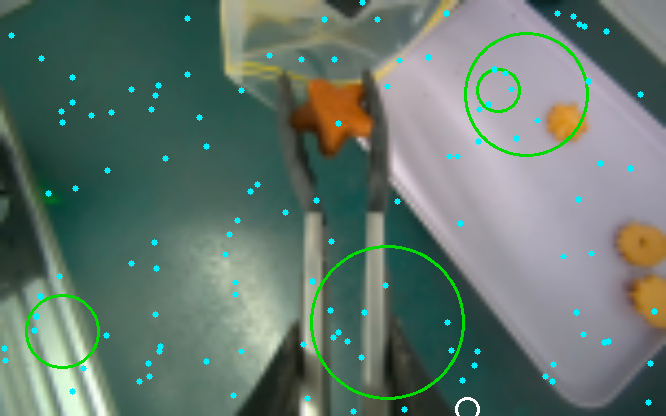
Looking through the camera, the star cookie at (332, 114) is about 11.4 centimetres away.
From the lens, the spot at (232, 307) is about 25.2 centimetres away.
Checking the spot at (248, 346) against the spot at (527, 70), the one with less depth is the spot at (248, 346).
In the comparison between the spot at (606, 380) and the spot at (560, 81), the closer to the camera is the spot at (606, 380).
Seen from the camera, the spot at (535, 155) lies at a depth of 27.2 centimetres.
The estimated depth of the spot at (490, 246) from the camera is 25.2 centimetres.
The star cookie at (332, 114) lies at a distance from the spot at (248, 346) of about 24.0 centimetres.
